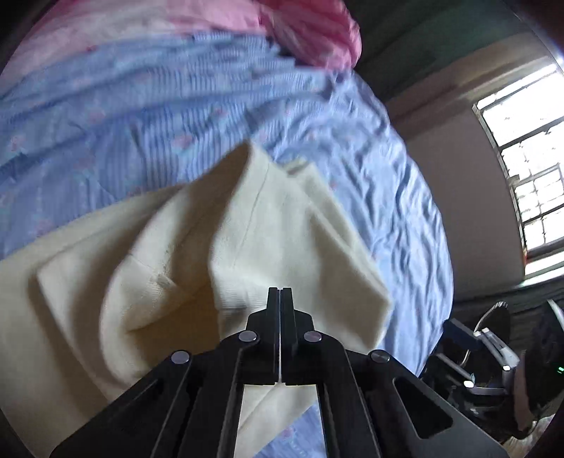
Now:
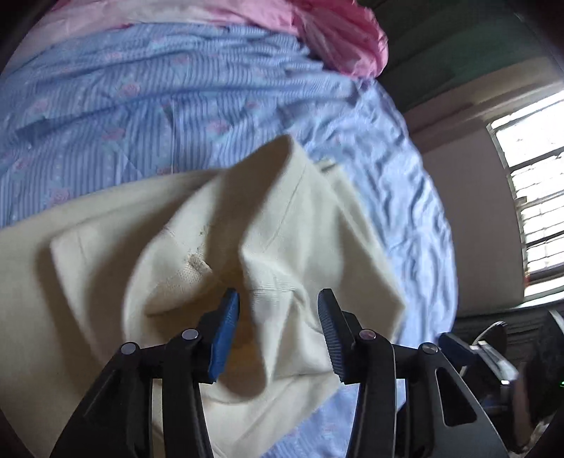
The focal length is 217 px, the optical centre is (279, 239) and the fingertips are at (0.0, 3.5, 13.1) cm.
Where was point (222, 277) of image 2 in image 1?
[192, 292]
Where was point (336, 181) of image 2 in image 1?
[307, 181]
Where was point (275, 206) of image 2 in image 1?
[239, 216]
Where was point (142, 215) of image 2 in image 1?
[113, 239]
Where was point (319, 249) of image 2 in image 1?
[292, 254]
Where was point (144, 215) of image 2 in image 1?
[115, 239]
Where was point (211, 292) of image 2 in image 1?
[182, 307]
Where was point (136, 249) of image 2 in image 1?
[106, 275]
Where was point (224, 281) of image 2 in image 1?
[194, 295]
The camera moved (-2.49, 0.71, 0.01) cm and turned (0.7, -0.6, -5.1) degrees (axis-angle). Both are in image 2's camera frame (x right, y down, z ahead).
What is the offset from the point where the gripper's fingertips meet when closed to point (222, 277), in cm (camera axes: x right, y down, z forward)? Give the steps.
Match in image 1: (192, 292)
Lens distortion: too large to triangulate
Depth by eye ≈ 12.9 cm
Right of the camera ≈ -3.5 cm
Down from the camera ≈ 2.4 cm
From the fingertips = (right, down, depth) − fingertips = (-3.5, 2.4, 12.9) − (0.0, 3.5, 13.1) = (-3.5, -1.1, -0.2) cm
Between the fingers? maybe
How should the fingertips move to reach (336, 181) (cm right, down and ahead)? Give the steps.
Match in image 1: (307, 181)
Lens distortion: too large to triangulate
Depth by eye ≈ 22.6 cm
Right of the camera ≈ 6.3 cm
Down from the camera ≈ -6.3 cm
From the fingertips = (right, down, depth) − fingertips = (6.3, -6.3, 22.6) − (0.0, 3.5, 13.1) = (6.3, -9.8, 9.5) cm
Between the fingers? no
